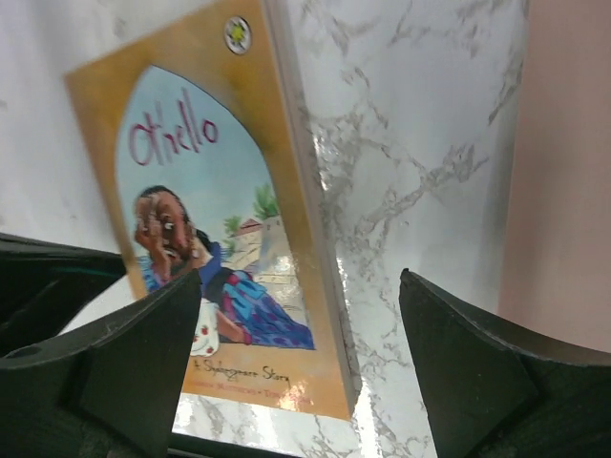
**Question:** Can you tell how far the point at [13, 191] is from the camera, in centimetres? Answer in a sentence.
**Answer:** Relative to the camera, the point at [13, 191] sits at a depth of 25.1 centimetres.

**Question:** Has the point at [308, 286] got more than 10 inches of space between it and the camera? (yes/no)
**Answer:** no

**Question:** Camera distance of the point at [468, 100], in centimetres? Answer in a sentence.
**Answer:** Along the camera's viewing axis, the point at [468, 100] is 13.6 centimetres out.

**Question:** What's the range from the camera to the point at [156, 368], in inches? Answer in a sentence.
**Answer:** The point at [156, 368] has a depth from the camera of 4.1 inches.

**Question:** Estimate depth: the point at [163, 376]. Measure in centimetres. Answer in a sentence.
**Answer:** Looking through the camera, the point at [163, 376] is about 10.9 centimetres away.

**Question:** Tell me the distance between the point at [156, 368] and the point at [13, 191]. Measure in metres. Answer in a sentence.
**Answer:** The straight-line distance between the point at [156, 368] and the point at [13, 191] is 0.225 metres.

